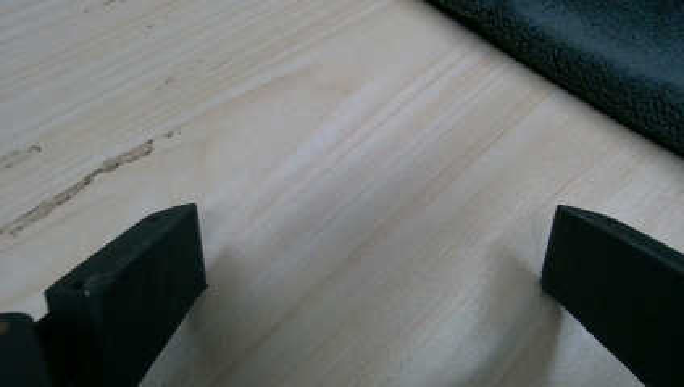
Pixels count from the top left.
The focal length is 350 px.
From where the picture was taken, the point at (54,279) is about 0.10 meters away.
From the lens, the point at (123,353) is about 0.06 meters away.
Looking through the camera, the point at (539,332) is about 0.09 meters away.
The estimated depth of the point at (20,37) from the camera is 0.14 meters.
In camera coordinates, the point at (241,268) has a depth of 0.10 meters.
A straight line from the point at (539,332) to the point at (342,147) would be 0.08 meters long.
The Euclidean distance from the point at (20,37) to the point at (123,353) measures 0.16 meters.
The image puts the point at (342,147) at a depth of 0.12 meters.
